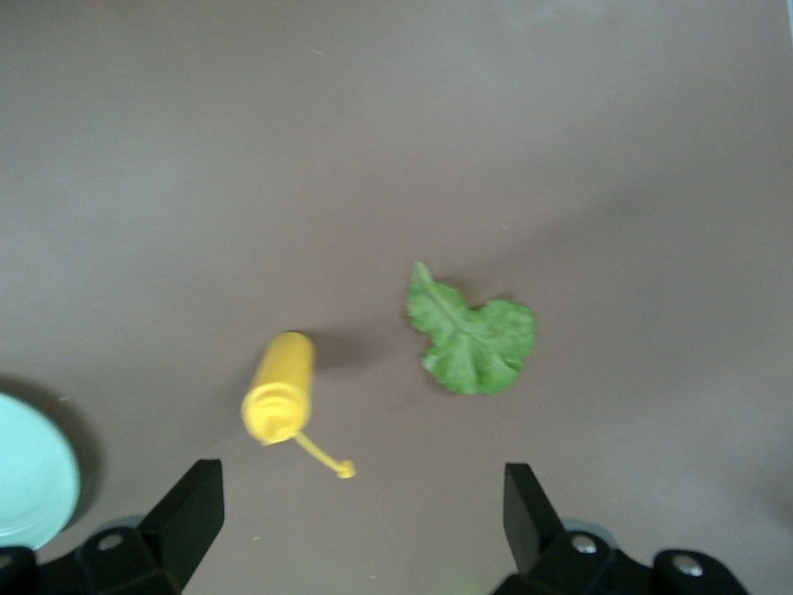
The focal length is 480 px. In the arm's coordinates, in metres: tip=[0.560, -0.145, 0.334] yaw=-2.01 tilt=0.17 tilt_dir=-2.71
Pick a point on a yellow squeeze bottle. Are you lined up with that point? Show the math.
Yellow squeeze bottle: pixel (279, 388)
Where the gripper would land: (342, 285)
Error right in the image ≈ -0.054 m
Error up in the image ≈ -0.053 m
Image right, in the arm's axes = (cos(yaw), sin(yaw)) = (cos(-2.01), sin(-2.01)) = (-0.425, -0.905)
Image up, in the arm's axes = (-sin(yaw), cos(yaw)) = (0.905, -0.425)
Move = error right × image right + error up × image up = -0.054 × (-0.425, -0.905) + (-0.053) × (0.905, -0.425) = (-0.025, 0.071) m
Goal = tip + move = (0.560, -0.145) + (-0.025, 0.071) = (0.535, -0.074) m
Length of the move = √((-0.025)² + 0.071²) = 0.075 m
Lined up (within 0.02 m)? 0.075 ≥ 0.02, so no
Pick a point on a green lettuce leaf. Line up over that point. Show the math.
Green lettuce leaf: pixel (477, 341)
Where the gripper would land: (342, 285)
Error right in the image ≈ 0.142 m
Error up in the image ≈ -0.066 m
Image right, in the arm's axes = (cos(yaw), sin(yaw)) = (cos(-2.01), sin(-2.01)) = (-0.425, -0.905)
Image up, in the arm's axes = (-sin(yaw), cos(yaw)) = (0.905, -0.425)
Move = error right × image right + error up × image up = 0.142 × (-0.425, -0.905) + (-0.066) × (0.905, -0.425) = (-0.120, -0.100) m
Goal = tip + move = (0.560, -0.145) + (-0.120, -0.100) = (0.440, -0.245) m
Length of the move = √((-0.120)² + (-0.100)²) = 0.156 m
Lined up before moving (within 0.02 m)? 0.156 ≥ 0.02, so no
